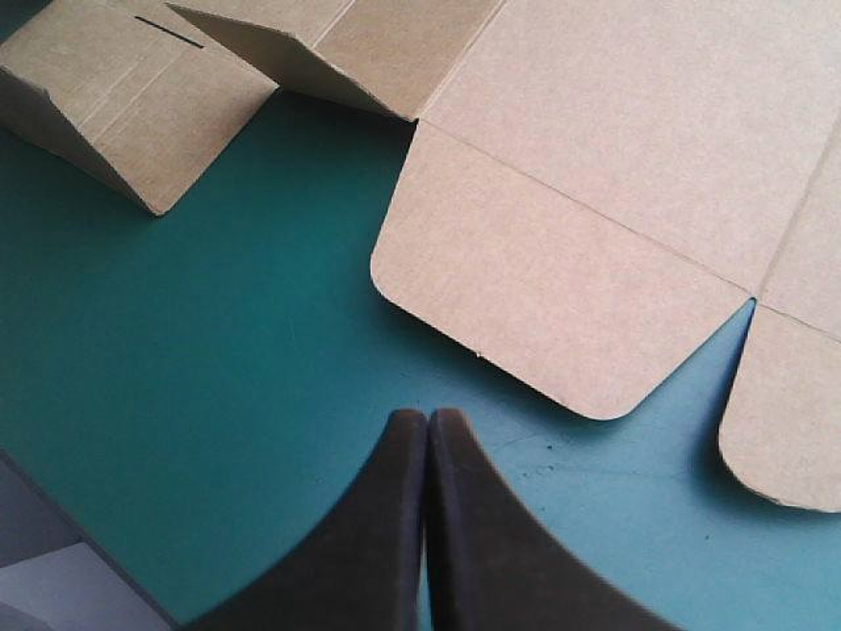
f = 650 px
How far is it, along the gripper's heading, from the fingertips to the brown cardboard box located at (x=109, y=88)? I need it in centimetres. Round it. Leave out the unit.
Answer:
29
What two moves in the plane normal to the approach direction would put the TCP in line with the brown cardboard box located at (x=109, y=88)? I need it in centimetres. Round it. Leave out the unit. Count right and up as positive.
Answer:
[-18, 5]
